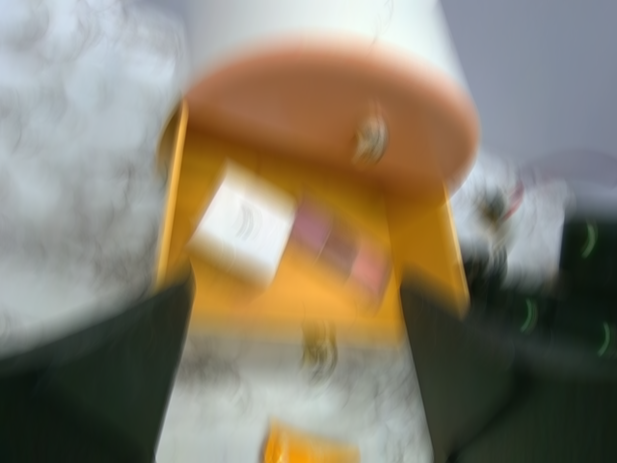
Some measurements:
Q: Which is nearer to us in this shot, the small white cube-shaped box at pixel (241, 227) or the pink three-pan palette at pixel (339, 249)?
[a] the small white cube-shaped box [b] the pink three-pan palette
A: [a] the small white cube-shaped box
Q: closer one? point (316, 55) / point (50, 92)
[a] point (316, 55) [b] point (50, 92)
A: [a] point (316, 55)
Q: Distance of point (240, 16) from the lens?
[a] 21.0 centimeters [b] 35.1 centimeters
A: [a] 21.0 centimeters
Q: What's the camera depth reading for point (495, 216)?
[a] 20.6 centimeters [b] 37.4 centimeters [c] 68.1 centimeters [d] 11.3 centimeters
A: [b] 37.4 centimeters
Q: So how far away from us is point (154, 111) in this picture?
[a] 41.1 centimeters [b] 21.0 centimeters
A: [a] 41.1 centimeters
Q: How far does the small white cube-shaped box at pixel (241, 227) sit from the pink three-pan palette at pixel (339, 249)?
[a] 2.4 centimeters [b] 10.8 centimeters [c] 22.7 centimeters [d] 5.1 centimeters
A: [b] 10.8 centimeters
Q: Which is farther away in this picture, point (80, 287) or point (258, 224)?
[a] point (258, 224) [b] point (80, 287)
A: [b] point (80, 287)
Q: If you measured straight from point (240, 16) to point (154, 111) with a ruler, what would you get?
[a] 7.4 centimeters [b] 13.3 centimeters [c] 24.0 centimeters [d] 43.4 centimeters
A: [c] 24.0 centimeters
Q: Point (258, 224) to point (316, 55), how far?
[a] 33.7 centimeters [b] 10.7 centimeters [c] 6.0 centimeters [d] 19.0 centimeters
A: [b] 10.7 centimeters
